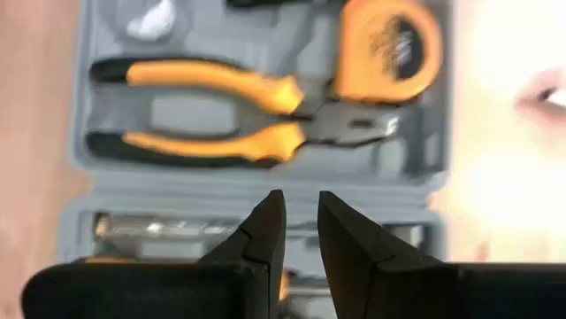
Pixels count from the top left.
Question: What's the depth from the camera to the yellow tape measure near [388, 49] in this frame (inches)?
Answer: That's 6.3 inches.

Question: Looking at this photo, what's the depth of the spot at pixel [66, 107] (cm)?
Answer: The spot at pixel [66, 107] sits about 16.2 centimeters away.

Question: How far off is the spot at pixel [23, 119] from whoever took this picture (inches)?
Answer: Approximately 6.3 inches.

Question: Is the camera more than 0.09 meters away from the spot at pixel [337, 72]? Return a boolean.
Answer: true

